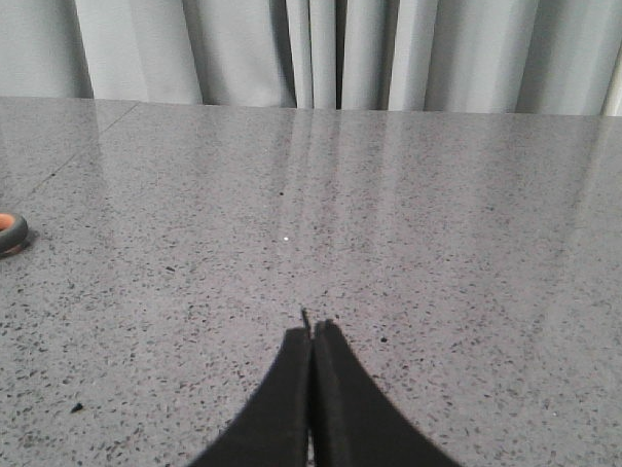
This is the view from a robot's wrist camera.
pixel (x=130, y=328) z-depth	0.24 m
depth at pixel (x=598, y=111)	0.61 m
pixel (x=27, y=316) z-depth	0.25 m
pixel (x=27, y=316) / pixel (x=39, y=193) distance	0.15 m
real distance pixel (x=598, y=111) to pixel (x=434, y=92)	0.20 m
